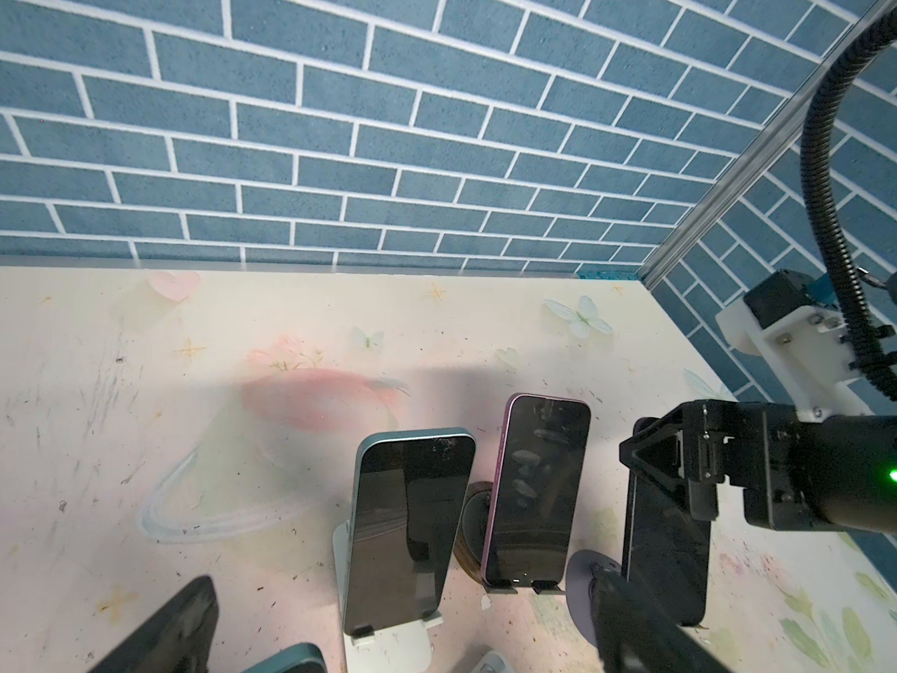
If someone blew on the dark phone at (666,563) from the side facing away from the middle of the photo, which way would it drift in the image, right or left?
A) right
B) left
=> B)
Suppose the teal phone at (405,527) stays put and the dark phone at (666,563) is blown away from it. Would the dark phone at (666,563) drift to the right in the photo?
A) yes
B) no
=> A)
